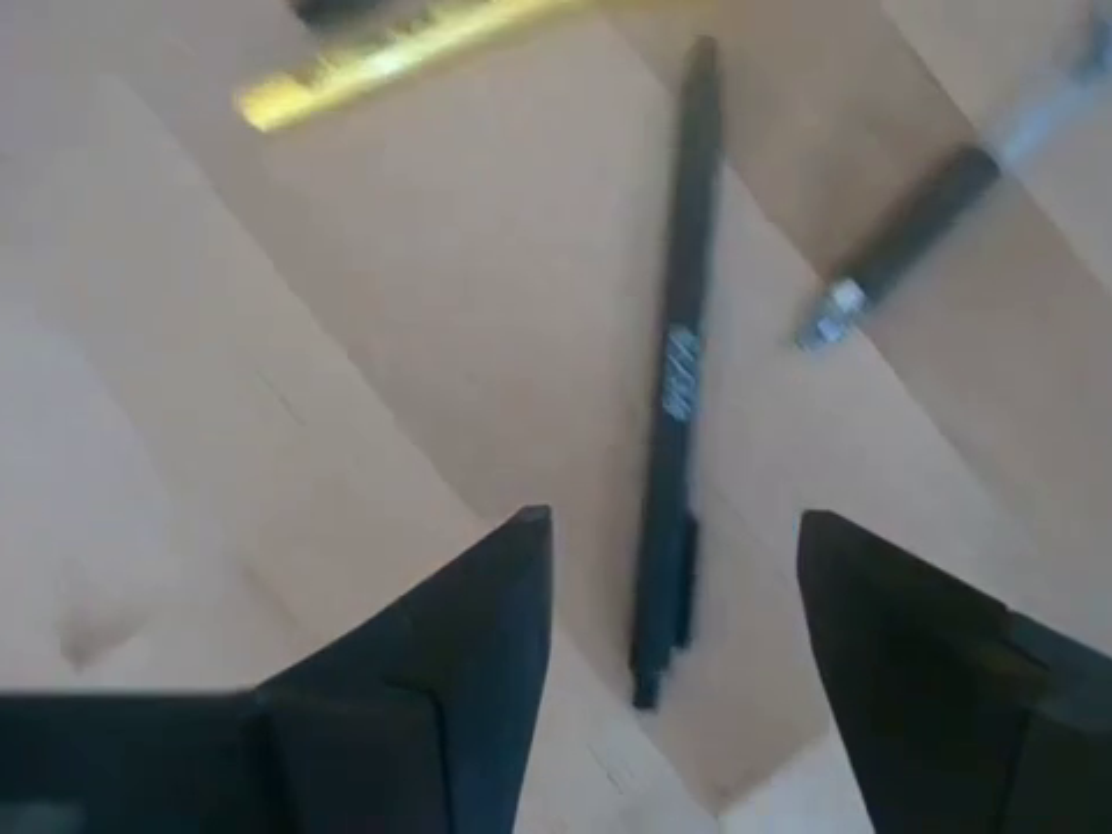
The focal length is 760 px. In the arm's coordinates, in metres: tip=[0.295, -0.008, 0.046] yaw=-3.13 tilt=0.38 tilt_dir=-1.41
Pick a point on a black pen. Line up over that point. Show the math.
Black pen: at (670, 529)
Where the gripper would land: (668, 501)
Error right in the image ~ 0.001 m
Error up in the image ~ -0.006 m
Image right, in the arm's axes = (cos(yaw), sin(yaw)) = (cos(-3.13), sin(-3.13)) = (-1.000, -0.012)
Image up, in the arm's axes = (-sin(yaw), cos(yaw)) = (0.012, -1.000)
Move = error right * image right + error up * image up = 0.001 * (-1.000, -0.012) + (-0.006) * (0.012, -1.000) = (-0.001, 0.006) m
Goal = tip + move = (0.295, -0.008) + (-0.001, 0.006) = (0.294, -0.002) m
Length of the move = sqrt((-0.001)**2 + 0.006**2) = 0.006 m
Lined up before moving (within 0.02 m)? 0.006 < 0.02, so yes
